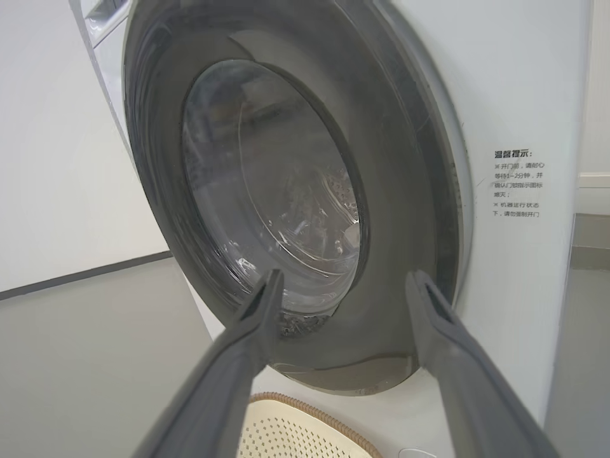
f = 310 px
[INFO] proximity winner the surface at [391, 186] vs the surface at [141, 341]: the surface at [391, 186]
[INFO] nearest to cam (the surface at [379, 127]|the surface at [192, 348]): the surface at [379, 127]
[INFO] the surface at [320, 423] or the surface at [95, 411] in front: the surface at [320, 423]
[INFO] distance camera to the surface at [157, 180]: 18.6 in
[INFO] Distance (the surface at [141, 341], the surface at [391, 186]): 41.5 in
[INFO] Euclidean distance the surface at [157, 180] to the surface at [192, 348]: 24.0 in
